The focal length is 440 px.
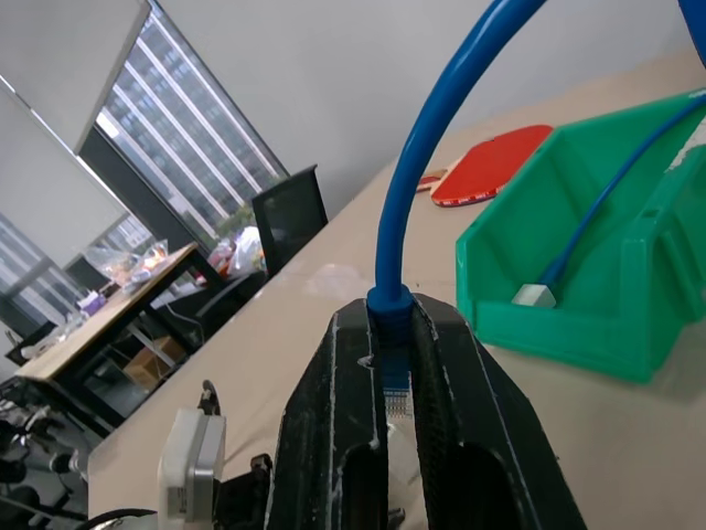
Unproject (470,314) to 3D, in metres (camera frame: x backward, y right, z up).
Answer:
(-0.283, 0.080, -0.032)

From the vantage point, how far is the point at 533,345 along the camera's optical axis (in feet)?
0.824

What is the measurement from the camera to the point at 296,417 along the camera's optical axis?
65 millimetres

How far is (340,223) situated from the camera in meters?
0.785

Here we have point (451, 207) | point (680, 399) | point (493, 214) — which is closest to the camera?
point (680, 399)

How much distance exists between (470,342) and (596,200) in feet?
0.947

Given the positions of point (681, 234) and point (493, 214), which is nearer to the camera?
point (681, 234)

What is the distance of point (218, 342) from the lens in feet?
2.292

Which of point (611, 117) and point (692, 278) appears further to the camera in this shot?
point (611, 117)

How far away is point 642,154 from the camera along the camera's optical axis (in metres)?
0.300

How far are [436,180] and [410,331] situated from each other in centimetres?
57.1

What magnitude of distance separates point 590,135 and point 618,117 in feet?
0.074

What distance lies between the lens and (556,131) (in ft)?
1.073

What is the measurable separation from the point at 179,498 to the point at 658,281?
0.847 ft

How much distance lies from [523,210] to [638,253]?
0.389ft

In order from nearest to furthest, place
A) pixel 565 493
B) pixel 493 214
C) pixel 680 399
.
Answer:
1. pixel 565 493
2. pixel 680 399
3. pixel 493 214

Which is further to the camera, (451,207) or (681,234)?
(451,207)

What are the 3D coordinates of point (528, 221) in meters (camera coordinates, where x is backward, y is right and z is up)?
(-0.307, 0.128, 0.031)

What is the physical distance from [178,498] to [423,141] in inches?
8.87

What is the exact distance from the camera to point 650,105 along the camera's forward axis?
281 mm

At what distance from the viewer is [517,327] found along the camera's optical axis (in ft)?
0.845

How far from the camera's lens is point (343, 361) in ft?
0.230

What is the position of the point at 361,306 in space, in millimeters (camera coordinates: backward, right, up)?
(-88, 3, -8)
